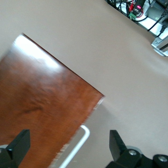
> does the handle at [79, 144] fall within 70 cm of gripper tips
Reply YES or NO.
YES
